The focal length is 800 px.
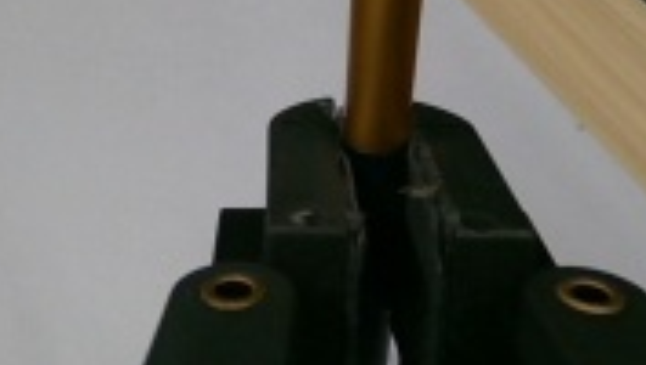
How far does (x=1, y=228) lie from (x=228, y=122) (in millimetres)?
110

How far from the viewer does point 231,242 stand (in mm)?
89

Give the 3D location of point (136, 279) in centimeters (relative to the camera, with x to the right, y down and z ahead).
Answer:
(-7.7, 3.9, 32.8)

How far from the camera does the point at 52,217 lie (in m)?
0.34

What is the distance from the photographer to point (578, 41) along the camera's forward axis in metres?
0.42

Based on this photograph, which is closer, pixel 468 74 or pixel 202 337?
pixel 202 337

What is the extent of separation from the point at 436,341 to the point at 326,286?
0.01 m

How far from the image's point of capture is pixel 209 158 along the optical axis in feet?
1.18

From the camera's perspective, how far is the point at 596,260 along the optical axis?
0.33 meters

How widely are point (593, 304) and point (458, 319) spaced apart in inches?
0.49

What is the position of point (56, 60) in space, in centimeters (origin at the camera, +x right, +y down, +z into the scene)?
(-13.5, -6.2, 39.2)

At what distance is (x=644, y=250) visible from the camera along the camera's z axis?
33.6 cm

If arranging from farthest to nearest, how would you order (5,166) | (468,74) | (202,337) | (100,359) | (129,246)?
(468,74) > (5,166) > (129,246) > (100,359) > (202,337)

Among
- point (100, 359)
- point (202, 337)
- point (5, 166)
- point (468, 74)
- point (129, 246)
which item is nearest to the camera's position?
point (202, 337)

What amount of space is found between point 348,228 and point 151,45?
0.34m

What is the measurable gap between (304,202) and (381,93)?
0.058 feet

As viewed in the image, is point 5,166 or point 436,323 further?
point 5,166

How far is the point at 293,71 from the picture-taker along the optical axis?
1.262 ft

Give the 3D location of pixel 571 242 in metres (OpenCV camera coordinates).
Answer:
(0.102, 0.024, 0.338)

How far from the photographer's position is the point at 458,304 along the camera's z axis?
77 millimetres

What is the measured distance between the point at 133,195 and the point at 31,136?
6.3cm

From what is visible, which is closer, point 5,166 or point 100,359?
point 100,359

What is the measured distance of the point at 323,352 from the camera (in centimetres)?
7.9
